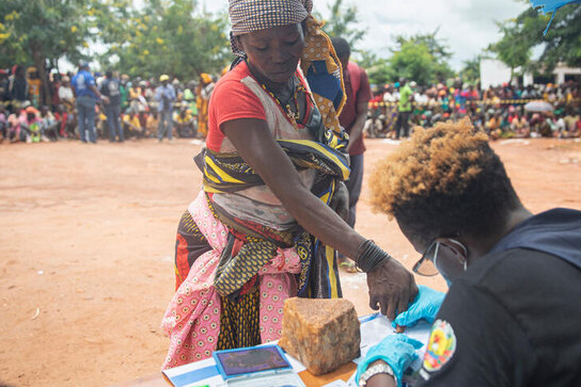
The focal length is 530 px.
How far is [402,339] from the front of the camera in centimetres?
176

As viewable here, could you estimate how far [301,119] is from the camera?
220 cm

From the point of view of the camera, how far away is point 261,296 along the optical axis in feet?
7.62

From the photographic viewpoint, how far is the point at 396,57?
101 ft

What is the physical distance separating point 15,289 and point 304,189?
3993mm

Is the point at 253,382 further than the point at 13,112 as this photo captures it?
No

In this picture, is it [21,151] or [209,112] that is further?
[21,151]

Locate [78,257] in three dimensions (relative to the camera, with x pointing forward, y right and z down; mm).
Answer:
(5840, -2231, 658)

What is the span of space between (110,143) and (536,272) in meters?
15.6

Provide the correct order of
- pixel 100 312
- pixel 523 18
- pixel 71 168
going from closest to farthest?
pixel 100 312, pixel 71 168, pixel 523 18

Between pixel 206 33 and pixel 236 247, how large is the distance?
88.2 ft

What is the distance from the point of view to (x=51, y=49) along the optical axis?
19.0 metres

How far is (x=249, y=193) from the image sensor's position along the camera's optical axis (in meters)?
2.14

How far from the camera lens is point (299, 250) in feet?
7.41

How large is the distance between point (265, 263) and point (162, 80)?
14.0 meters

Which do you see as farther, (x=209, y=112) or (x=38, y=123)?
(x=38, y=123)

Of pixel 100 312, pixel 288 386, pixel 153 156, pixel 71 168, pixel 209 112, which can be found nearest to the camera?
pixel 288 386

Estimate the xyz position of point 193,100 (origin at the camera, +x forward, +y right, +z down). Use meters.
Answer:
(18.67, -3.39, -3.31)

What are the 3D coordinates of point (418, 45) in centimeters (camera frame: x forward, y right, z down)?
(3185, 800, -930)

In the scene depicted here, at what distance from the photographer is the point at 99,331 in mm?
4237

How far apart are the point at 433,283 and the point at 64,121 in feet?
45.7

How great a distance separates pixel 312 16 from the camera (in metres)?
2.23

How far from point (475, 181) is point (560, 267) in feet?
1.11
